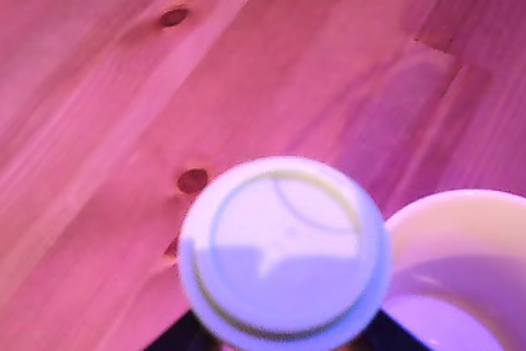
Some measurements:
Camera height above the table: 26 centimeters.
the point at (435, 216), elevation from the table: 7 centimeters.
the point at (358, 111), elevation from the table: 0 centimeters.
